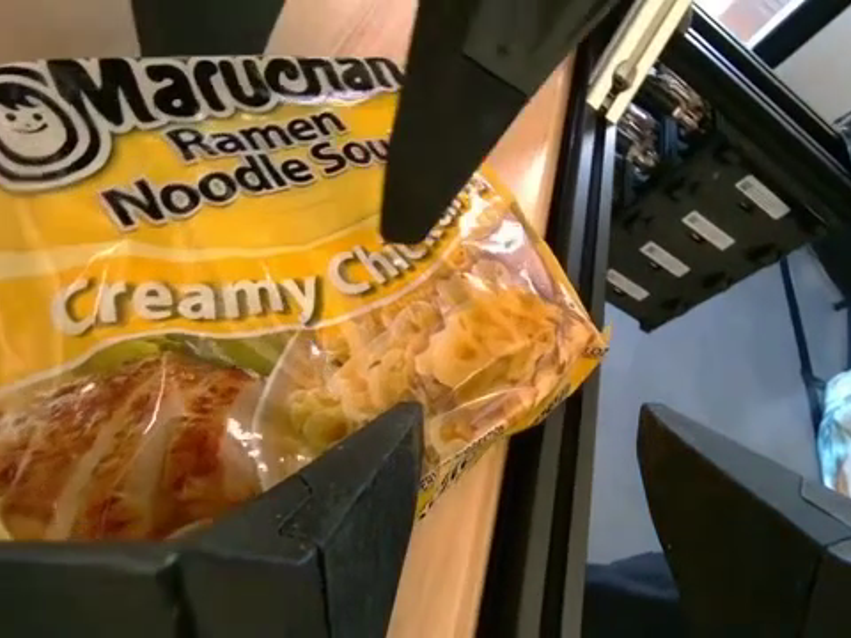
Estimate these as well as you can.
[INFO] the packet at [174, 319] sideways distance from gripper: 0.068m to the left
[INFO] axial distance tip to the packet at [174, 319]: 0.008m
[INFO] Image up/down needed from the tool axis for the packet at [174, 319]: up
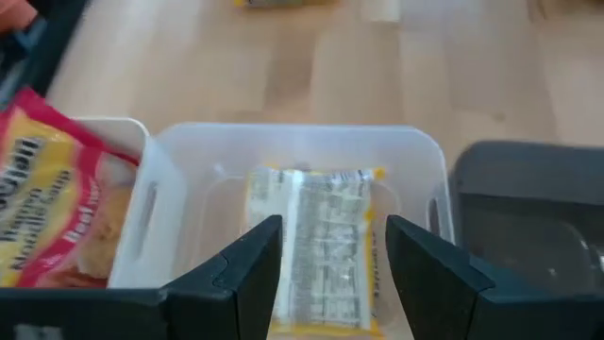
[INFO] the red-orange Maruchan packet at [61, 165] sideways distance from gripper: 0.176m to the left
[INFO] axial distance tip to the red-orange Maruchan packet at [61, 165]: 0.098m
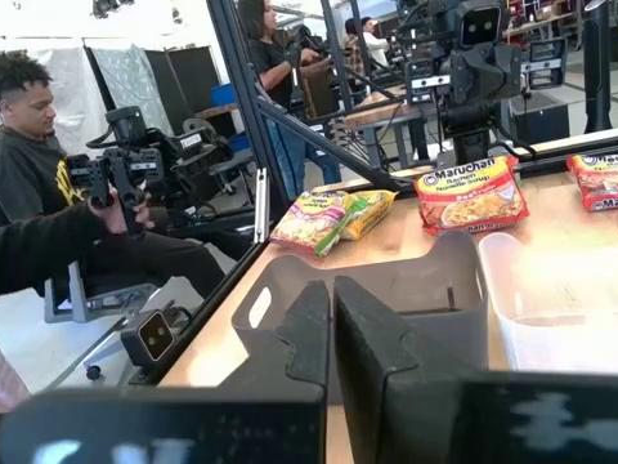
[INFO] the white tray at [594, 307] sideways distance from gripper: 0.248m to the right
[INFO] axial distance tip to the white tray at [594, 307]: 0.208m
